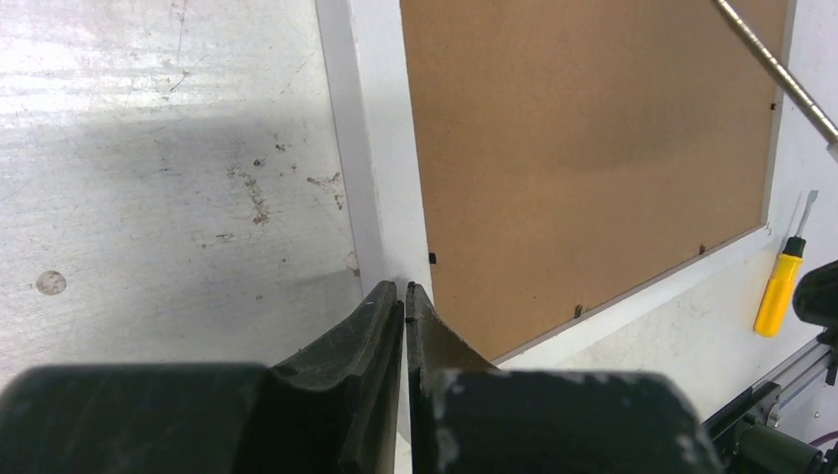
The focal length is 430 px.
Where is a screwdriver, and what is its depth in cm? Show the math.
Location: (790, 259)
Opposite edges: (764, 336), (812, 191)
Span in the image = sqrt((812 - 764)^2 + (336 - 191)^2) = 153 px
Real span: about 15.7 cm
Distance = focal length * real span / span in the image = 430 * 15.7 / 153 = 44.1 cm
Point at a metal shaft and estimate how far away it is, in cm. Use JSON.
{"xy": [746, 37], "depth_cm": 27.5}
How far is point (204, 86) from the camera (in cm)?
13.2
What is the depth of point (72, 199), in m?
0.120
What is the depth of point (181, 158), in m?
0.132
